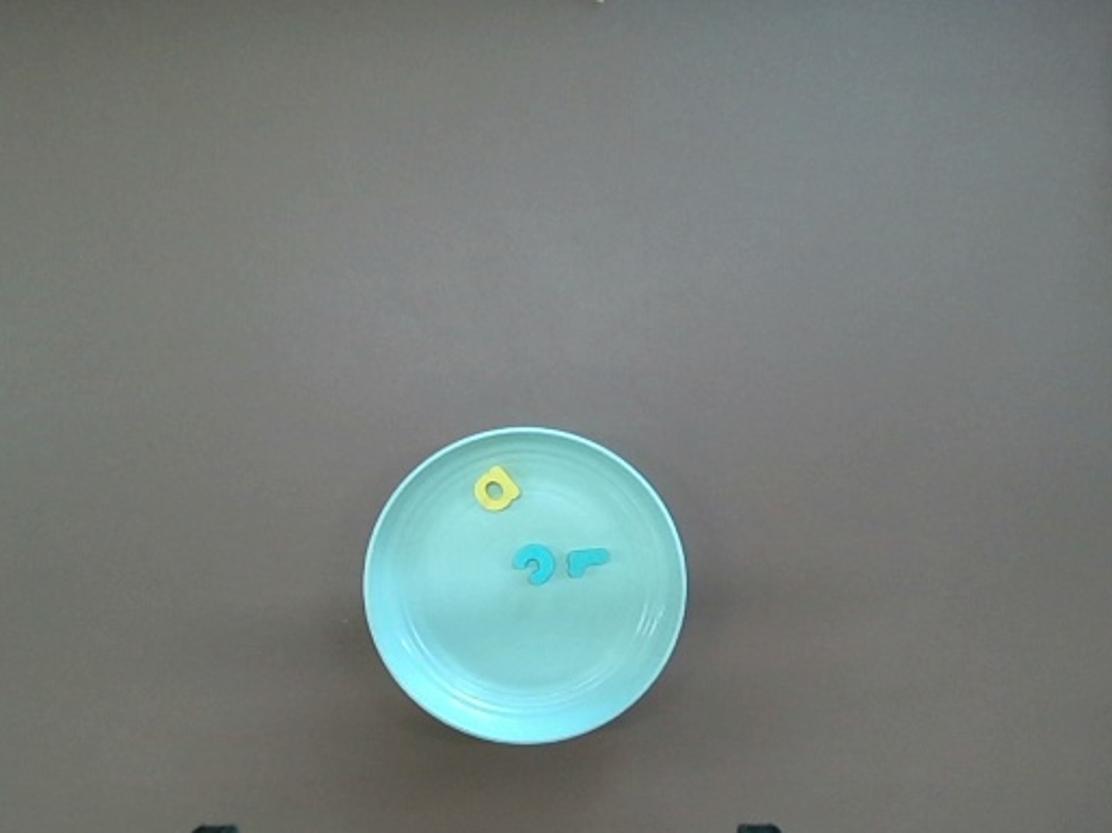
viewer distance to the plate seen at (x=525, y=562): 0.529 m
the plate seen at (x=525, y=562) width, estimated: 0.197 m
